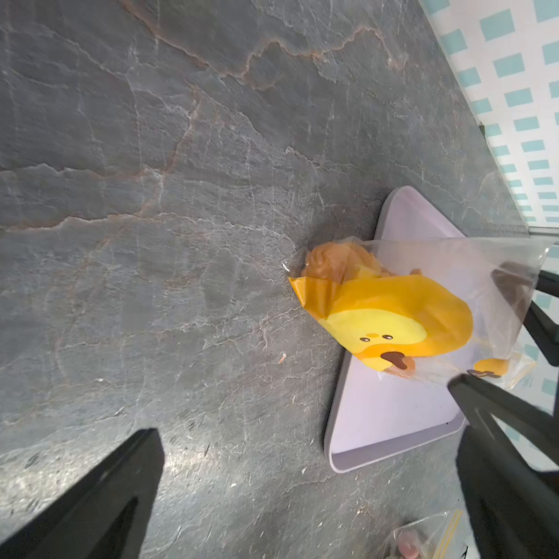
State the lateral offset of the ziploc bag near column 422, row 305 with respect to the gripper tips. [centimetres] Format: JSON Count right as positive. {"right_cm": 7.1}
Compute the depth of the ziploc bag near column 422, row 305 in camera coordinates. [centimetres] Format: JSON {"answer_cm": 19.3}
